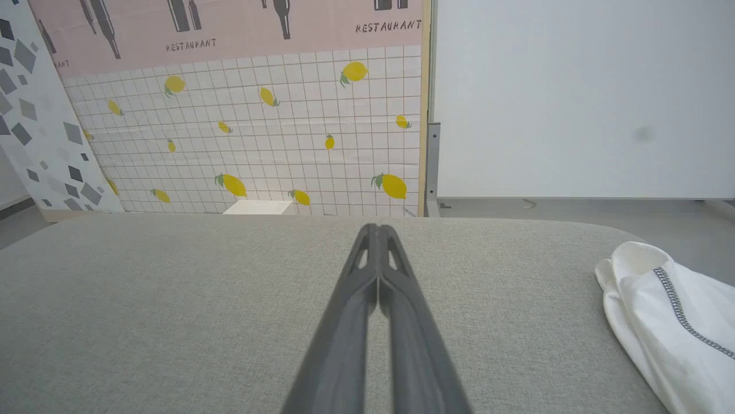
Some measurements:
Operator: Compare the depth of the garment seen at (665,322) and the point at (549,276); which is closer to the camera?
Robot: the garment seen at (665,322)
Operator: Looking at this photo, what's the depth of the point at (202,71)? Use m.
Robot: 0.869 meters
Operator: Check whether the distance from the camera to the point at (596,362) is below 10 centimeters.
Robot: no
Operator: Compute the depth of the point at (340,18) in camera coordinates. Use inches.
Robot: 29.7 inches
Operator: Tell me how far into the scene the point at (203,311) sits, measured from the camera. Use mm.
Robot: 289 millimeters
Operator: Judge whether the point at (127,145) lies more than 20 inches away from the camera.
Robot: yes
